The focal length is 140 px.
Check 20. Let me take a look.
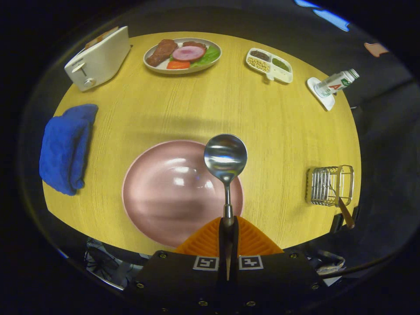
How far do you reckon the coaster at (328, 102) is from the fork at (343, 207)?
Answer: 423 millimetres
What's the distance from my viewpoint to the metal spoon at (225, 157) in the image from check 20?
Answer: 133 millimetres
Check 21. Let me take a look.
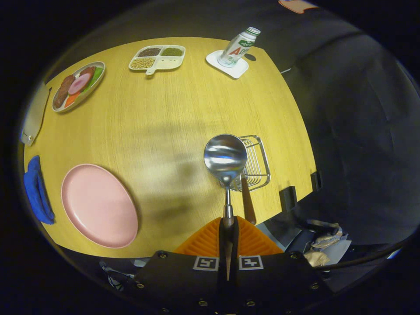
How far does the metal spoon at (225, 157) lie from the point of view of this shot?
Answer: 135 millimetres
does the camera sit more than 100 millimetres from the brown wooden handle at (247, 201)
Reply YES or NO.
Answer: YES
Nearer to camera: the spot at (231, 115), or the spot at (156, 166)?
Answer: the spot at (156, 166)
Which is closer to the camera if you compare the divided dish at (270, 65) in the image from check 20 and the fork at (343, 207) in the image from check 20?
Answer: the fork
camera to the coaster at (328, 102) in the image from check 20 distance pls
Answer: 345 millimetres
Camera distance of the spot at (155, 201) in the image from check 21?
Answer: 265 millimetres
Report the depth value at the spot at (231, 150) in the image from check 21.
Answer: 135 millimetres
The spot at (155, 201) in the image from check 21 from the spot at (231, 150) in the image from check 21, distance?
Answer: 214 millimetres
